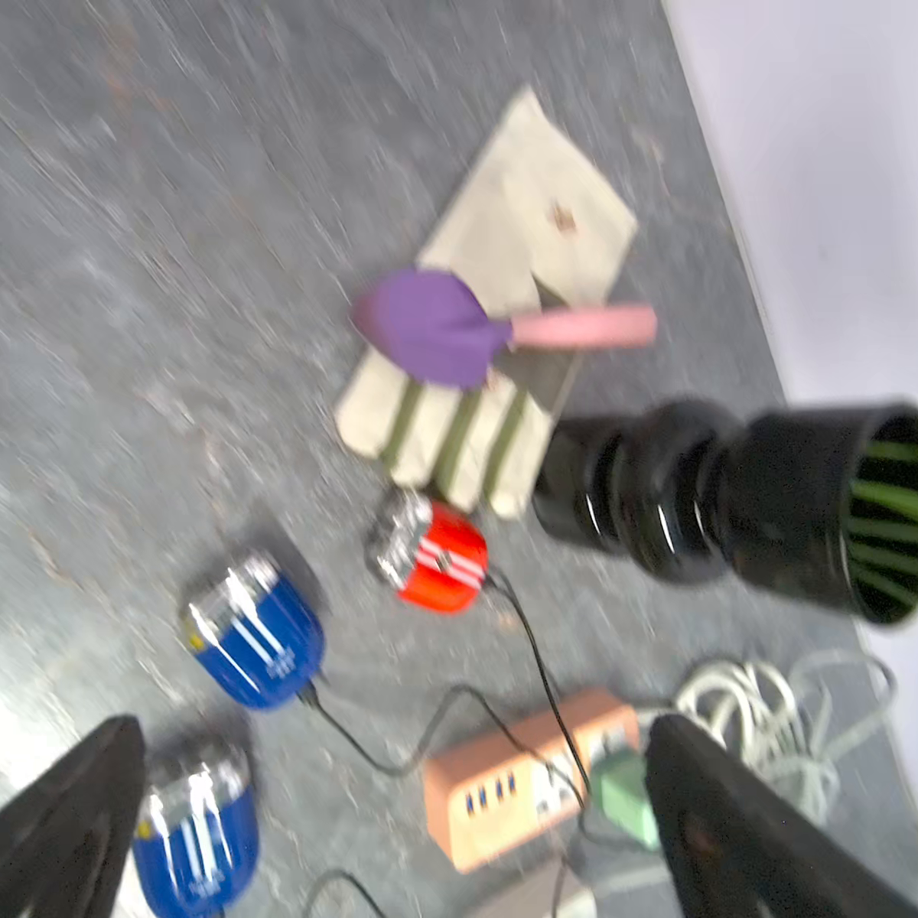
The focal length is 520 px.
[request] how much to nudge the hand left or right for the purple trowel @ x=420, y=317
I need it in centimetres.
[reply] Approximately 2.2 centimetres right.
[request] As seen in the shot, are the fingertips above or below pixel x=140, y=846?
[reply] The fingertips appear above pixel x=140, y=846 in the shot.
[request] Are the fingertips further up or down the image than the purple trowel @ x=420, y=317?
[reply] In the image, the fingertips appear further down.
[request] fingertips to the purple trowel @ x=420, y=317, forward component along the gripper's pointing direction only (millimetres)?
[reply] 239 millimetres or so.
